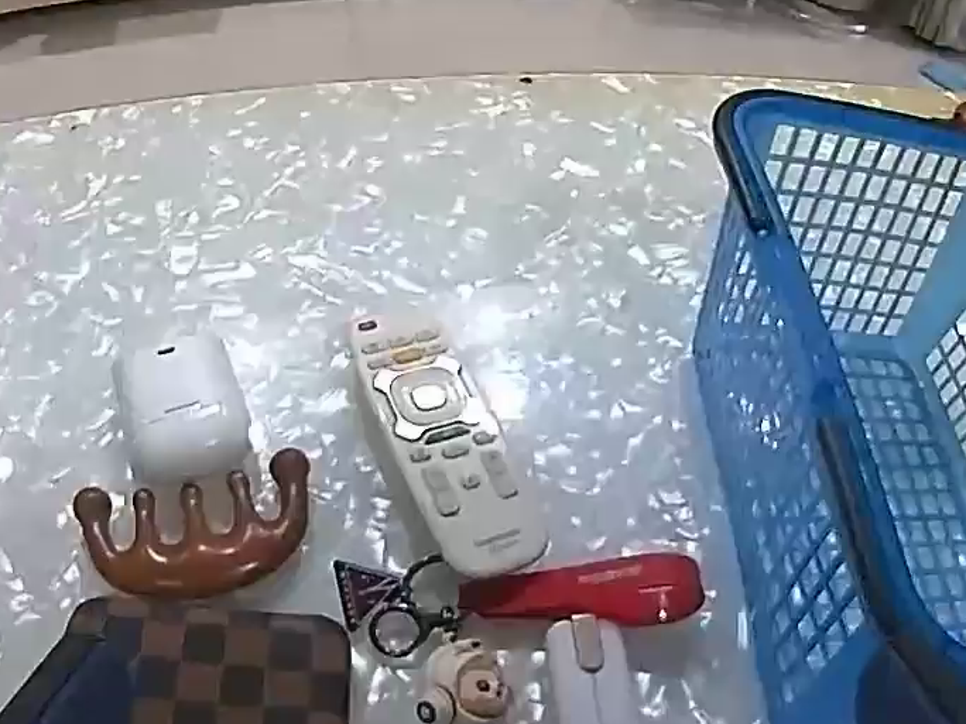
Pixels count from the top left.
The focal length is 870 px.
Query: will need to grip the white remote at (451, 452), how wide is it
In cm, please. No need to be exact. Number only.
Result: 5
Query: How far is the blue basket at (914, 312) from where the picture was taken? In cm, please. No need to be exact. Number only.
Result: 42
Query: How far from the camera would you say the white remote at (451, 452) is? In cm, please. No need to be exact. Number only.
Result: 34
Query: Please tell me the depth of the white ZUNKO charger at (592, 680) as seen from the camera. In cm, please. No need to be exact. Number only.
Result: 30
